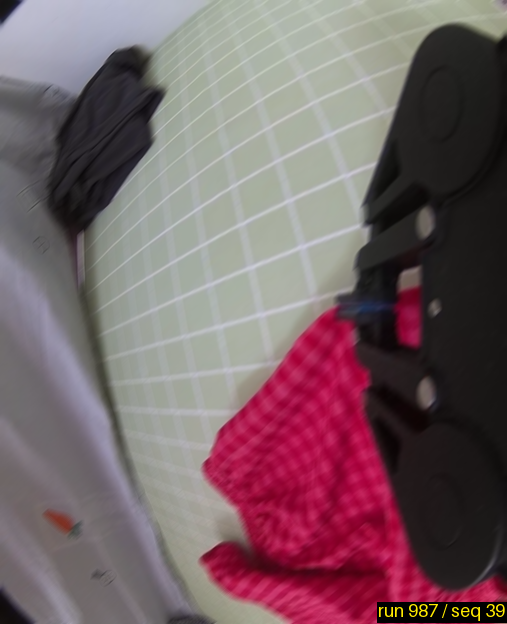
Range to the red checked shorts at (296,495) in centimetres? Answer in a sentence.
It's roughly 19.2 cm from the lens.

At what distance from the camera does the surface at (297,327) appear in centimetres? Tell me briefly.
20.2 cm from the camera.

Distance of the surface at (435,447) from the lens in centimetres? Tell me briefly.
Depth: 4.8 cm.

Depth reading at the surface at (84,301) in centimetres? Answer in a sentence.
It's 42.4 cm away.

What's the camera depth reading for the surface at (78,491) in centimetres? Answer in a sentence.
I'd say 29.5 cm.

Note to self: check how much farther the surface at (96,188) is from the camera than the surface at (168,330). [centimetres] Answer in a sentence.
I'd say 6.6 cm.

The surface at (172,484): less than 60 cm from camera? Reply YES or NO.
YES

